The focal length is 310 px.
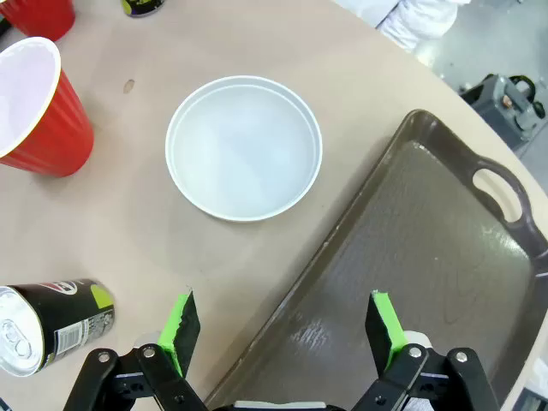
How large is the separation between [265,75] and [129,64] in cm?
13.9

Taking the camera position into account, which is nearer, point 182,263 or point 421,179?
point 182,263

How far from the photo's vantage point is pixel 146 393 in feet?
0.286

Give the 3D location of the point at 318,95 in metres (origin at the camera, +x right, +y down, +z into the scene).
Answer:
(0.042, -0.112, 0.285)

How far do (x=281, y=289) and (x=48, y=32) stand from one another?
375mm

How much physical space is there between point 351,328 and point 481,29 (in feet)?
7.336

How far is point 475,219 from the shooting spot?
0.283 meters

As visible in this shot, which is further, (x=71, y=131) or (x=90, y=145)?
(x=90, y=145)

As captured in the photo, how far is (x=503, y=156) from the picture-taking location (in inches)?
12.20

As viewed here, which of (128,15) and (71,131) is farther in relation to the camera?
(128,15)

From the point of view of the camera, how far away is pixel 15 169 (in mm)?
234

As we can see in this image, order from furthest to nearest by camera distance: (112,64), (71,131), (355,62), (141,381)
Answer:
(355,62) > (112,64) > (71,131) > (141,381)

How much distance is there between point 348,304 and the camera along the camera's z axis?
25.0 centimetres

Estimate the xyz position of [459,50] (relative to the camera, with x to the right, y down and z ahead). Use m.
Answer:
(1.070, -0.935, 1.407)

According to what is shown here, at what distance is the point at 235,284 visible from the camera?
245 millimetres

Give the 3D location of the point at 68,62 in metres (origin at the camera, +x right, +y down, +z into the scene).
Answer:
(-0.227, -0.164, 0.259)

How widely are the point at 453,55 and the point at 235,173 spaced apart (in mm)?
1751

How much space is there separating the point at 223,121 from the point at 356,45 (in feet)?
0.579

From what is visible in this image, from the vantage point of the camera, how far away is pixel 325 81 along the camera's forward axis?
0.950 ft

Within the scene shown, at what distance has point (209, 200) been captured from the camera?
25.4cm

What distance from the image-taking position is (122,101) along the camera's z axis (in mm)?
260

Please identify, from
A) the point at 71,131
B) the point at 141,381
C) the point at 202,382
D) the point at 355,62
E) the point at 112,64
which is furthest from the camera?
the point at 355,62

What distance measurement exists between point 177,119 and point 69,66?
0.182 m
